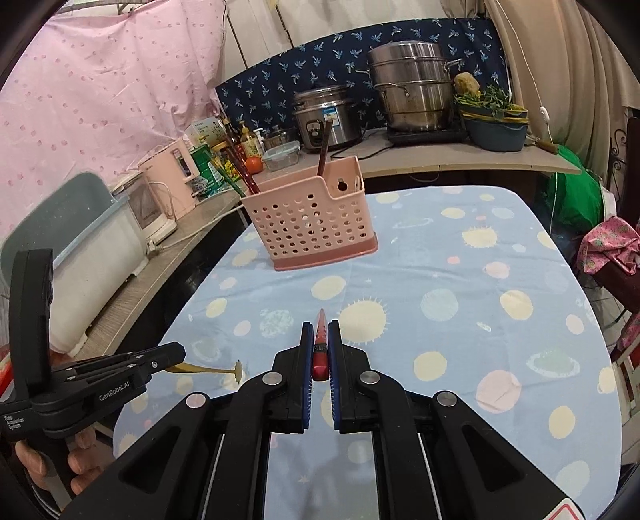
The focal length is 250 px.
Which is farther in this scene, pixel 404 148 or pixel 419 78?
pixel 404 148

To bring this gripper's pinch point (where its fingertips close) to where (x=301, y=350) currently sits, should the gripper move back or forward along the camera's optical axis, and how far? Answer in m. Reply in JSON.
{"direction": "back", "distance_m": 0.032}

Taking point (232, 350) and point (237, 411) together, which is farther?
point (232, 350)

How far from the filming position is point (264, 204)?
1.174ft

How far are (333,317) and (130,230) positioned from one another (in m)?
0.499

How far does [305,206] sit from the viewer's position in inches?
13.87

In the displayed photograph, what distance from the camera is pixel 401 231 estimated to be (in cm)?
41.5

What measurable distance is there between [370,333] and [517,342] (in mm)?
176

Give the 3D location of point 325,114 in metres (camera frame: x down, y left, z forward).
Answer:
(-0.565, -0.015, 0.783)

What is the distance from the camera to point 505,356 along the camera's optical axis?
0.193 m

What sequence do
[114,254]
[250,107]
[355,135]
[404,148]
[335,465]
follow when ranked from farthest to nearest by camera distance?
[250,107] → [355,135] → [404,148] → [114,254] → [335,465]

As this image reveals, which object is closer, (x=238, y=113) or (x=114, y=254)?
(x=114, y=254)

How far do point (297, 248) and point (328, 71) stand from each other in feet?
3.260

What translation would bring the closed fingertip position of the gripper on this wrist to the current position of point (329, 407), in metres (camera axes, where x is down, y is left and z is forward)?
(0.104, -0.006, 0.094)

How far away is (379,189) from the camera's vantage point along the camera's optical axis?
0.650m

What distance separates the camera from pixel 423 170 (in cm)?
56.2

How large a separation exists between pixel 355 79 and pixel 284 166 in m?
0.562

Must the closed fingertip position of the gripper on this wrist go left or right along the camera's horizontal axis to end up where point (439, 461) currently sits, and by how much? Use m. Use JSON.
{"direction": "right", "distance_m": 0.032}

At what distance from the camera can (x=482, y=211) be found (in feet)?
1.281

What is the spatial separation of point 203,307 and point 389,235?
1.185ft

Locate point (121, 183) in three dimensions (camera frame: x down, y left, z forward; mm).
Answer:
(-238, 560, 491)

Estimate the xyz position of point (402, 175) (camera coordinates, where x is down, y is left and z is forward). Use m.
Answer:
(-0.249, -0.216, 0.605)

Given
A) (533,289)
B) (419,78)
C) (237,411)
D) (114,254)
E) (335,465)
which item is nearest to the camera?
(237,411)

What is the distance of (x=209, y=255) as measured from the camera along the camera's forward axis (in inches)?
28.94

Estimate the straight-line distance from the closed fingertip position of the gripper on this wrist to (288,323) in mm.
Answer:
213

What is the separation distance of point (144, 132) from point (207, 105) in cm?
47.9

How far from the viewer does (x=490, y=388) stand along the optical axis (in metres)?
0.176
